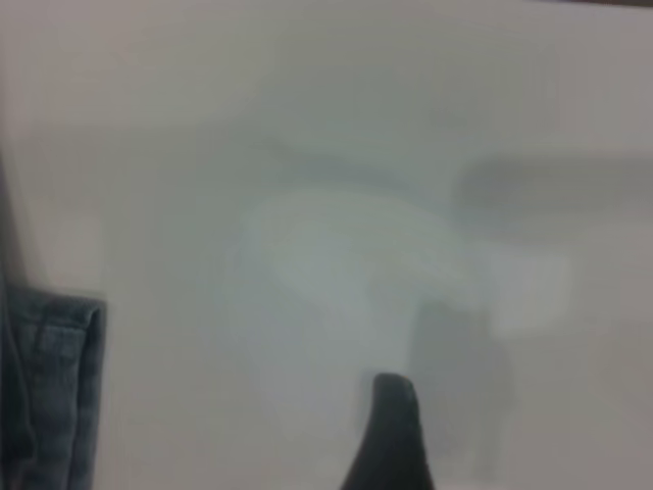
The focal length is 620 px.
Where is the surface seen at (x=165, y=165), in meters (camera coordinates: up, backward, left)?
(0.034, -0.248, 0.062)

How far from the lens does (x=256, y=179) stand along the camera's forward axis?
0.243 metres

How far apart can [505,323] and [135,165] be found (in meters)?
0.156

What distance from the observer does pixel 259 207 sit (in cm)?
24.2

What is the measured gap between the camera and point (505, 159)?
0.759ft

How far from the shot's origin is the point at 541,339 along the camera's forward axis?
225 millimetres

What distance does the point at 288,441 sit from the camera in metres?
0.233

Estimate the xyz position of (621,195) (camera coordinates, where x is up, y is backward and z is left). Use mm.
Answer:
(20, -225, -108)

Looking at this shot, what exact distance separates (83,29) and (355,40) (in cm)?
11.3

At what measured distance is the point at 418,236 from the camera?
233 millimetres

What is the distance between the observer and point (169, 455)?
23.8 cm

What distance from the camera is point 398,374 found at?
0.230 meters

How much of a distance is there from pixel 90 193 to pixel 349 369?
0.409 feet

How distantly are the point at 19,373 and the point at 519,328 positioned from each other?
0.592 ft

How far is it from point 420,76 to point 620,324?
0.116 m

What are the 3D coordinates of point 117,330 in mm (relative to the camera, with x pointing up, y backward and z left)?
(-31, -245, 80)

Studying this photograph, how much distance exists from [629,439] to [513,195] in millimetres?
95

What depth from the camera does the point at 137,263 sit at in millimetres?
246
